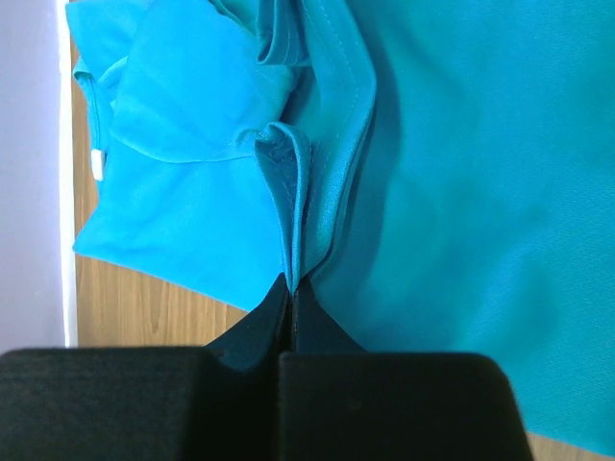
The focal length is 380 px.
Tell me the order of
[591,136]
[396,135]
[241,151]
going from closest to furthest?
[591,136] → [396,135] → [241,151]

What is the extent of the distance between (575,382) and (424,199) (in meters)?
0.094

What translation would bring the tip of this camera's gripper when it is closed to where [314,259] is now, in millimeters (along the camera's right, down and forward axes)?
(8, -9, -4)

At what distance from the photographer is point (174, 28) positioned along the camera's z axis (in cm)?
24.3

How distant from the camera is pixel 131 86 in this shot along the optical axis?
10.69 inches

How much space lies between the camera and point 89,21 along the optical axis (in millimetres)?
307

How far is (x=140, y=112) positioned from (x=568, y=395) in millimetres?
297

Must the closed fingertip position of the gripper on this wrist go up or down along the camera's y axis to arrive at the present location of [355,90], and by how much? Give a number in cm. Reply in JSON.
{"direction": "up", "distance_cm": 8.2}

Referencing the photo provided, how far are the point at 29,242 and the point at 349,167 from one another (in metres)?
0.392

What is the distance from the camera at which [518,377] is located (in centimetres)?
15.5

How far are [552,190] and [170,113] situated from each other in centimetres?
22.8

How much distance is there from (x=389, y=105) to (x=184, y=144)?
14.7 cm

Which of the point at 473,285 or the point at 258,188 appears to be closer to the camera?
the point at 473,285

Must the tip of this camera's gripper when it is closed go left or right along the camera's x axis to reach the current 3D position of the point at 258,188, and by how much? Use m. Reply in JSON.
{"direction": "left", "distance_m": 0.026}

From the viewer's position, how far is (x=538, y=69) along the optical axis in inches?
5.64

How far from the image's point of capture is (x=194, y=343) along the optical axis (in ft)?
0.993

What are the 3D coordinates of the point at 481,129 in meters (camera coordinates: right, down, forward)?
(0.071, -0.044, 0.155)

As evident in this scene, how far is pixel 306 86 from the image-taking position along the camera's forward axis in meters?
0.199

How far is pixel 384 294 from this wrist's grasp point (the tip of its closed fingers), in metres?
0.052

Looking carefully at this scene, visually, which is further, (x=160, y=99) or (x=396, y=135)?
(x=160, y=99)

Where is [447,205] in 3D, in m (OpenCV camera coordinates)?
(0.060, -0.013, 0.164)

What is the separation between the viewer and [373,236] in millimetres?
178

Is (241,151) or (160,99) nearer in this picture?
(241,151)

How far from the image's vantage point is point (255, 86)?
21.0 centimetres

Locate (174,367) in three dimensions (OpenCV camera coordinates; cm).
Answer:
(-1.2, 1.2, 3.3)

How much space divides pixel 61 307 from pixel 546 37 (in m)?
0.501

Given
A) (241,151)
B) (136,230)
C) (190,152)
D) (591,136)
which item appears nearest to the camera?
(591,136)
